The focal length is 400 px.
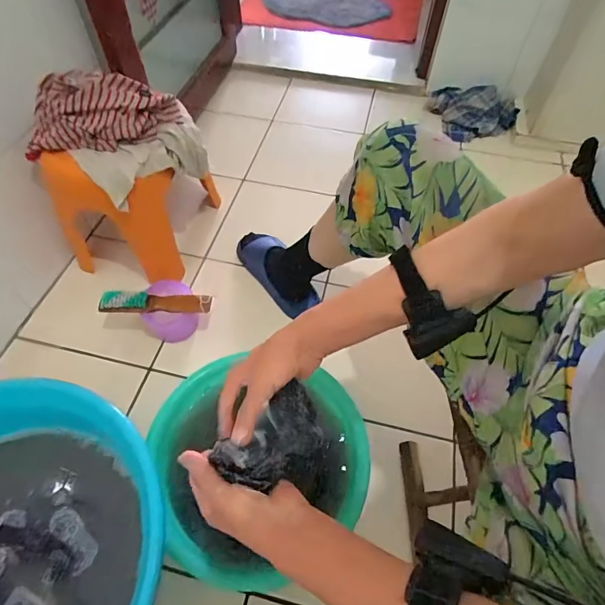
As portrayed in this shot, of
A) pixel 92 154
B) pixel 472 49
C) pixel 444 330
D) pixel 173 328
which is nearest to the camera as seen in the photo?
pixel 444 330

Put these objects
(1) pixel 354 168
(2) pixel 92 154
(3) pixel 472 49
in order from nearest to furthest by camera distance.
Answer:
(1) pixel 354 168, (2) pixel 92 154, (3) pixel 472 49

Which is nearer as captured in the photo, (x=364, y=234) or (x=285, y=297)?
(x=364, y=234)

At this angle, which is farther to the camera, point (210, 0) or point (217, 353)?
point (210, 0)

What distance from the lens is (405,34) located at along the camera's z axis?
1.477 metres

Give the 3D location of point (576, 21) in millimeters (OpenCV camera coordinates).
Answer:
(777, -798, 1136)

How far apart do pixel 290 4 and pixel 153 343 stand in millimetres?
1397

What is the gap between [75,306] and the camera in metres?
0.892

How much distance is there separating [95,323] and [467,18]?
4.203 feet

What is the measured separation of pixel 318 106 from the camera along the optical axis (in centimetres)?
130.7

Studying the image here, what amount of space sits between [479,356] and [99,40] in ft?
3.137

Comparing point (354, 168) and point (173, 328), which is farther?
point (173, 328)

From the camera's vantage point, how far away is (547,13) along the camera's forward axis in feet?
3.671

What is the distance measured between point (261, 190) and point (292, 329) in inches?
32.66

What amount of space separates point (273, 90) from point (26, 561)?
4.529ft

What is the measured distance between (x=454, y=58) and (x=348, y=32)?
0.435 metres

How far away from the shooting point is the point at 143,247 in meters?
0.837

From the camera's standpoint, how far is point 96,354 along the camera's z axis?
827 mm

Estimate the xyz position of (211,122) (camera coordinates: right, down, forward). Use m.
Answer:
(-0.281, -0.553, 1.234)

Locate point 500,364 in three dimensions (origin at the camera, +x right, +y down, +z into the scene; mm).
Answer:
(220, 68, 445)

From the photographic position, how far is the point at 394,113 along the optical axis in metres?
1.277

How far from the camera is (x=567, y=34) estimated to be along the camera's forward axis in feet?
3.845

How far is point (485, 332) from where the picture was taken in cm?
46.2
